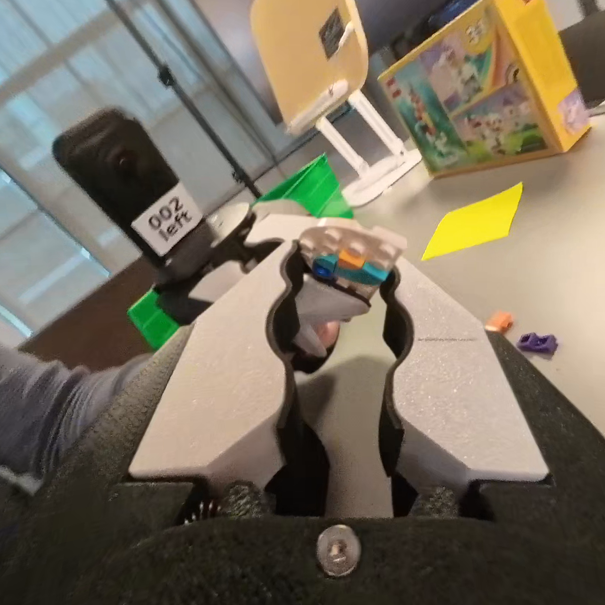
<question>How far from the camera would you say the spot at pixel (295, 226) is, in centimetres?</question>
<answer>Somewhere near 18.7 cm.</answer>
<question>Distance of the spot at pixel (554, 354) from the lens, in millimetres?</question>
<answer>Depth: 166 mm.</answer>
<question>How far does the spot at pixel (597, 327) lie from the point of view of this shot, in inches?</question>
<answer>I'd say 6.4 in.</answer>
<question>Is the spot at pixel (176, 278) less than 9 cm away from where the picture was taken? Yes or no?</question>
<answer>no</answer>
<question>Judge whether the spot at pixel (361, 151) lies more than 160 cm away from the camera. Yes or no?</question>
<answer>yes</answer>
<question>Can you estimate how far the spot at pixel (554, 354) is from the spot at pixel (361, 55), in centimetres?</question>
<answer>Straight line: 48.0 cm.</answer>
